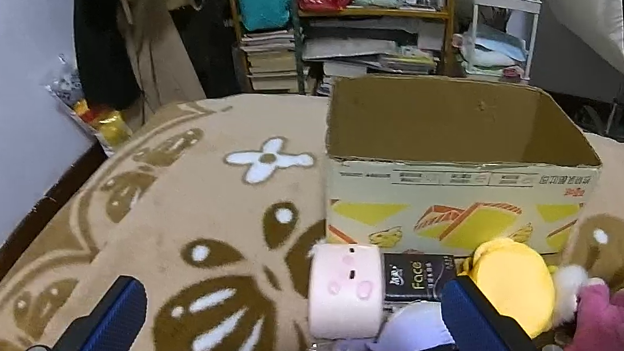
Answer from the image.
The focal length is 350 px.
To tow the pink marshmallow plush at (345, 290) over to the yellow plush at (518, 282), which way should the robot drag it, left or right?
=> right
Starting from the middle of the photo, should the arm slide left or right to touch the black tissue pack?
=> right
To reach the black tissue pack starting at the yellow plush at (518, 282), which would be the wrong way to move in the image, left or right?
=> right
